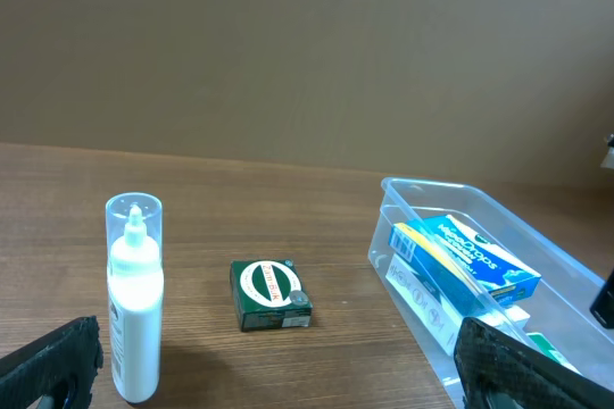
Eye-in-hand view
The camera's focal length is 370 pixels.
To put the bottle at (134,211) at the image centre by turning the camera, should the camera turn left or right? -> left
Suppose the bottle at (134,211) moved straight down the image without any sideways drift. Would it end up in the left half of the frame? -> yes
